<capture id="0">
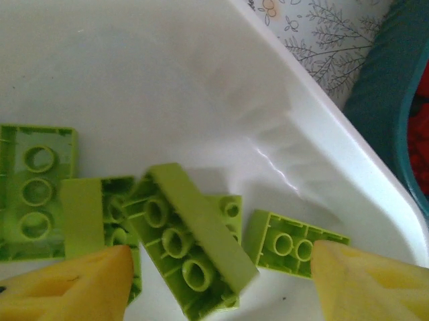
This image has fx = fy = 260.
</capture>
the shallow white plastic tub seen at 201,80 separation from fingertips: 11 centimetres.
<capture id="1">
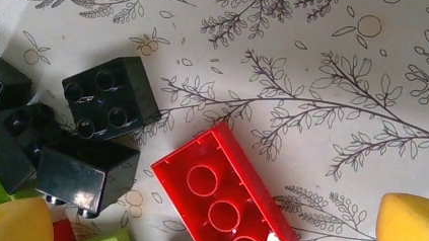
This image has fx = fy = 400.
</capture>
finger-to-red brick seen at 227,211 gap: 7 centimetres.
